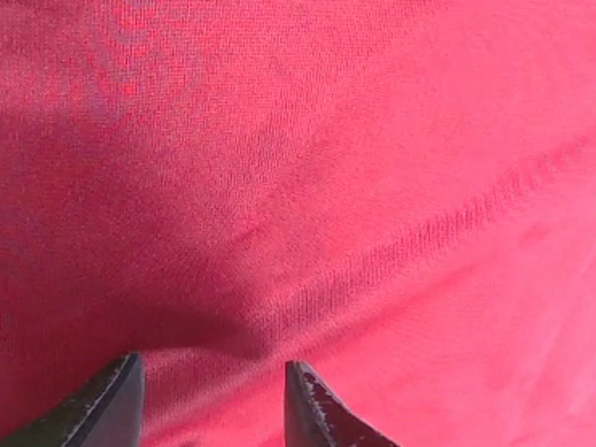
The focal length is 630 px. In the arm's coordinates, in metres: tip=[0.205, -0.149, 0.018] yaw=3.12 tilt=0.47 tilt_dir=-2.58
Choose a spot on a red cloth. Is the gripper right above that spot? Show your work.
Red cloth: pixel (364, 118)
Going straight down, the gripper lands at: (196, 345)
Offset right in the picture ≈ 0.042 m
Offset up in the picture ≈ 0.053 m
Picture right, in the arm's axes = (cos(yaw), sin(yaw)) = (cos(3.12), sin(3.12)) = (-1.000, 0.022)
Picture up, in the arm's axes = (-sin(yaw), cos(yaw)) = (-0.022, -1.000)
Move = offset right × picture right + offset up × picture up = 0.042 × (-1.000, 0.022) + 0.053 × (-0.022, -1.000) = (-0.043, -0.052) m
Target = tip + move = (0.205, -0.149) + (-0.043, -0.052) = (0.162, -0.201) m
Length of the move = √((-0.043)² + (-0.052)²) = 0.067 m
Lined up (within 0.02 m)? 0.067 ≥ 0.02, so no
